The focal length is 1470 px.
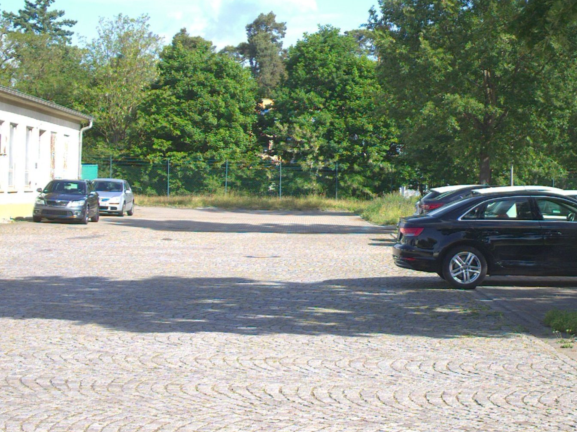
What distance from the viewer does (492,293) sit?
68.3 ft

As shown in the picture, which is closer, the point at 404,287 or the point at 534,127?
the point at 404,287

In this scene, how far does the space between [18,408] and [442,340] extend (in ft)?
19.6

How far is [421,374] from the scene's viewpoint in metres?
11.7

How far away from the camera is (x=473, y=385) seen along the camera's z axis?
1121cm

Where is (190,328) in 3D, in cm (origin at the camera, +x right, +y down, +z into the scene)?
(-103, 118, 1559)

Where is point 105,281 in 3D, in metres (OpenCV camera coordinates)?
(-2.95, 1.05, 23.83)

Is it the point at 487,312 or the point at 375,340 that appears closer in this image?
the point at 375,340

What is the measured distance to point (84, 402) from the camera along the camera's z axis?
1001cm

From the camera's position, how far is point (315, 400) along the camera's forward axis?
10265mm

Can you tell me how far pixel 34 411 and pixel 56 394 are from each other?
2.39 ft

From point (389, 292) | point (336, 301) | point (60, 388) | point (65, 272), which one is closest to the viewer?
point (60, 388)

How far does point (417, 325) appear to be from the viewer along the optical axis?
16068 millimetres

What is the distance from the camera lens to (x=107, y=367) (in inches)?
471

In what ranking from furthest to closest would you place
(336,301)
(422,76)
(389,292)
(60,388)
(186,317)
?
(422,76), (389,292), (336,301), (186,317), (60,388)

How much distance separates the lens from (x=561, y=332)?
49.7 feet

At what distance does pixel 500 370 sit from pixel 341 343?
2.31 meters

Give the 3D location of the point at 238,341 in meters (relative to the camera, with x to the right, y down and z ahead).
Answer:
(-0.48, 1.19, 14.10)

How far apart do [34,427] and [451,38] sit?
3426 centimetres

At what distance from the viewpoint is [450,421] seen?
9440mm

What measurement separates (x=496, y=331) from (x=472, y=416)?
5867 millimetres

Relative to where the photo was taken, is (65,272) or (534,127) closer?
(65,272)

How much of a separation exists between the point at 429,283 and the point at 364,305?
4302 millimetres
